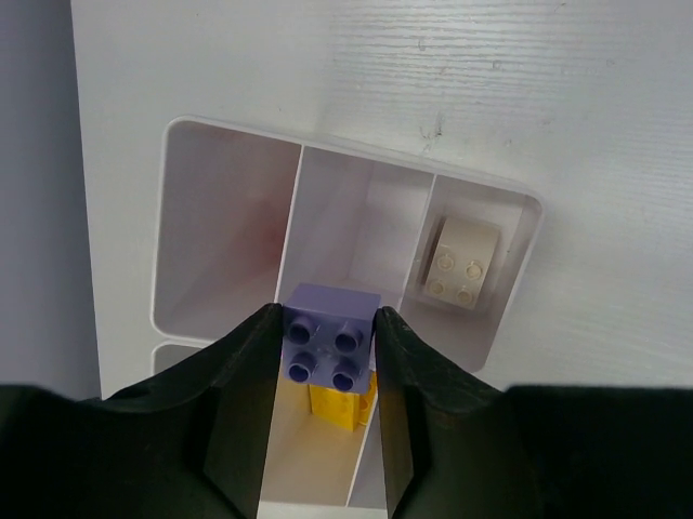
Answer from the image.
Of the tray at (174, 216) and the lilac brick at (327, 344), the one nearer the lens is the lilac brick.
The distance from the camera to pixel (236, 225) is 21.9 centimeters.
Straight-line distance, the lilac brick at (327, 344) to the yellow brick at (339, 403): 14.9 centimeters.
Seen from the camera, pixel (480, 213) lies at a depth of 25.3 centimeters.
